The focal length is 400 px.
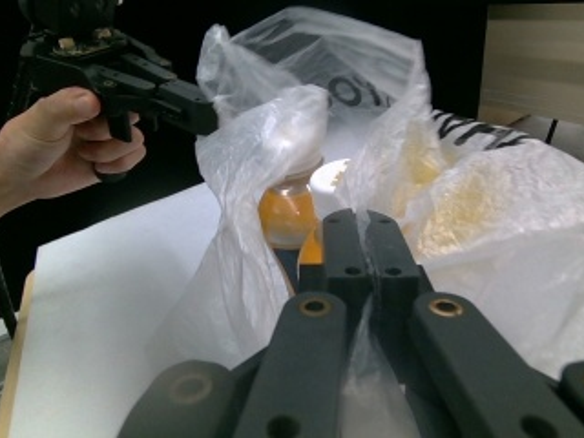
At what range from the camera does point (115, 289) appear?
0.421 meters

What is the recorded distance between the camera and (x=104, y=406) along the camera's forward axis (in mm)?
301

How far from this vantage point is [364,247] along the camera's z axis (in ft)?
0.301

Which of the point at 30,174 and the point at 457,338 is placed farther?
the point at 30,174

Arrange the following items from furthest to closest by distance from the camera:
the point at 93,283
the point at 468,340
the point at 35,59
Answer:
the point at 93,283, the point at 35,59, the point at 468,340

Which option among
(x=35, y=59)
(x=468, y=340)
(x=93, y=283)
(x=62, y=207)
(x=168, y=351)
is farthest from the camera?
(x=62, y=207)

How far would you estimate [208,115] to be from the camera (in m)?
0.248

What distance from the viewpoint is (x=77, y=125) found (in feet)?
0.971

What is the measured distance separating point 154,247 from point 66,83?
24.4cm

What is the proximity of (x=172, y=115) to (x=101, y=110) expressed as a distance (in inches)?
1.89

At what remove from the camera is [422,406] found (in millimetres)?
64

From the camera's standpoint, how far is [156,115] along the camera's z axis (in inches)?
10.44

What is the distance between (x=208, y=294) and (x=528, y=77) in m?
1.548

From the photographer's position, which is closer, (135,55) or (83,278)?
(135,55)

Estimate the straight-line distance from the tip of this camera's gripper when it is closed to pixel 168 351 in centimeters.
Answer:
26.7

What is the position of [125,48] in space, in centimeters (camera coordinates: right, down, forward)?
(-11.5, -11.9, 28.3)

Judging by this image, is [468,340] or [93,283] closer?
[468,340]

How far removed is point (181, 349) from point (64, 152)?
179 millimetres

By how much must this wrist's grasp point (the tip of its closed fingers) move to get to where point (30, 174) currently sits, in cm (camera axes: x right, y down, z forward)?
(-20.9, -3.9, 19.4)

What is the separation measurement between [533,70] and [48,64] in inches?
63.46

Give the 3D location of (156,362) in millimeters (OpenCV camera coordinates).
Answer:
(-107, 114, 323)

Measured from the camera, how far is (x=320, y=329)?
6.3 cm

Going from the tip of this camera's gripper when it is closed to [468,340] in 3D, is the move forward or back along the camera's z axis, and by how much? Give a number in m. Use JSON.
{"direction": "back", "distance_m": 0.053}

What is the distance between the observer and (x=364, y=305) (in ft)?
0.262

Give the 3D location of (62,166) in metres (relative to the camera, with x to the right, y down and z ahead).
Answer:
(-0.176, -0.040, 0.318)

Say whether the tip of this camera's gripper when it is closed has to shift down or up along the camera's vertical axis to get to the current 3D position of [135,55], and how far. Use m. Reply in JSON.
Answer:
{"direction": "up", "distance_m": 0.121}
